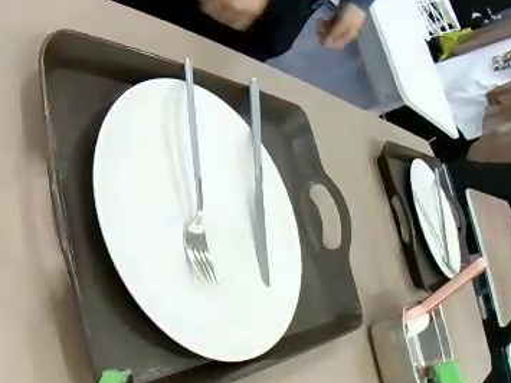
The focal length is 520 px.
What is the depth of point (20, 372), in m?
0.290
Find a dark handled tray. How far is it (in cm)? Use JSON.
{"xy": [88, 69], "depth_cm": 39.7}
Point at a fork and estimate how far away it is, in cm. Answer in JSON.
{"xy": [196, 242], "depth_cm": 43.4}
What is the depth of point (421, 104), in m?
1.406
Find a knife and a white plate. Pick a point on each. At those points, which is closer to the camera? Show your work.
Knife: at (254, 89), depth ≈ 54.0 cm
White plate: at (232, 320), depth ≈ 44.0 cm
Depths: 44.0 < 54.0
Answer: white plate
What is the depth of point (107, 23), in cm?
43.6
